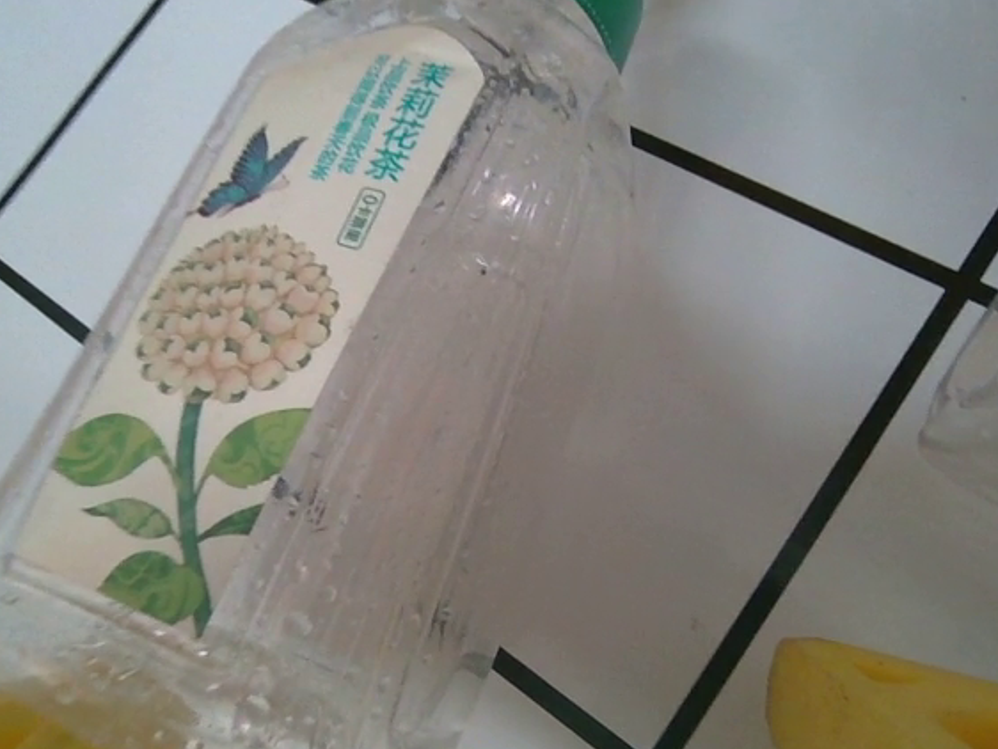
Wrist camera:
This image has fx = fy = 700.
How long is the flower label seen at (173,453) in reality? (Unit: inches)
2.9 in
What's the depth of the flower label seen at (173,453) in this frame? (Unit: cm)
7.3 cm
